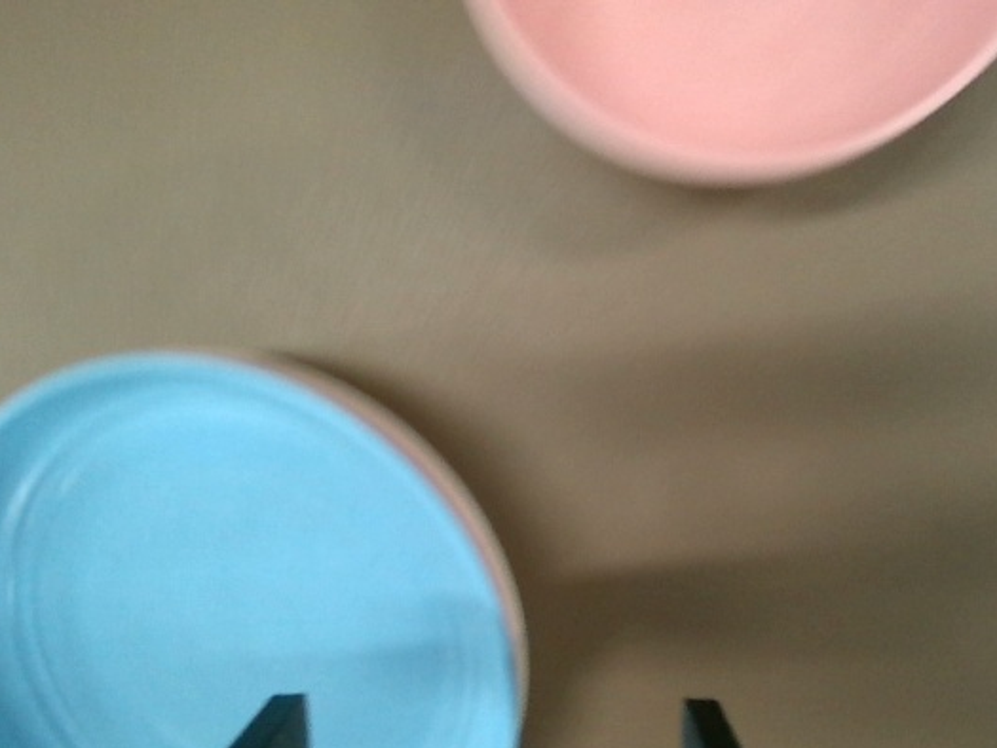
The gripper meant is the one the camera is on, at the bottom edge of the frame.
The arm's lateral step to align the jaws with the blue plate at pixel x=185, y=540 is 11 cm to the left.
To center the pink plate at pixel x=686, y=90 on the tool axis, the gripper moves 5 cm to the right and 16 cm up.
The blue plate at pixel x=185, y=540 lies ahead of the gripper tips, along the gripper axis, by 9 cm.
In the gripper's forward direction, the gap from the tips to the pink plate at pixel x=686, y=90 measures 5 cm.
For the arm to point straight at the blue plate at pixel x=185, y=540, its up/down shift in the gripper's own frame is 2 cm up.
